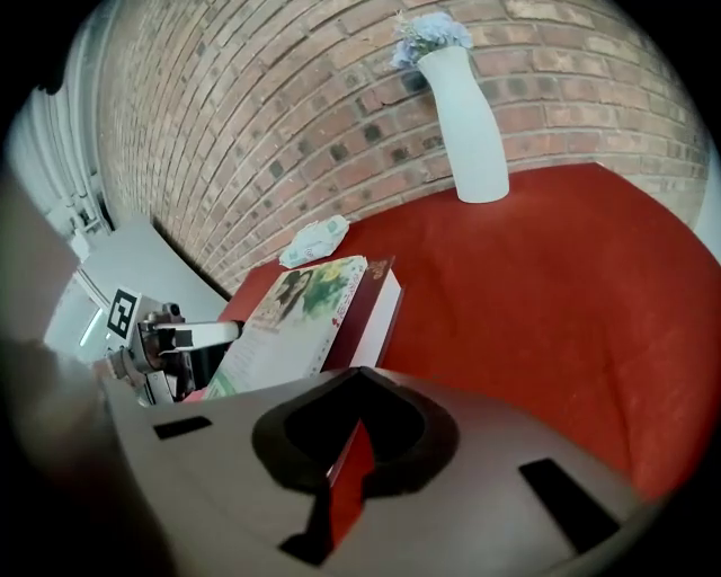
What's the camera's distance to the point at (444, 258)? Roughly 19.4 centimeters.
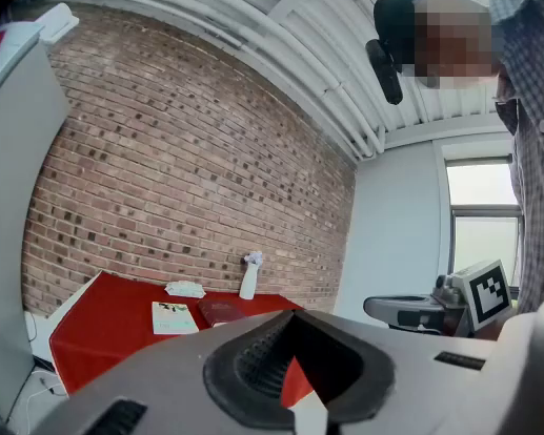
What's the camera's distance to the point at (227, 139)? Roughly 104.2 centimeters.
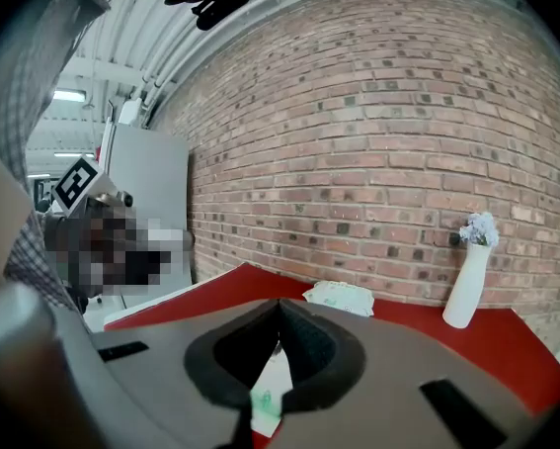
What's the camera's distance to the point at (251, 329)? Roughly 7.3 centimeters.
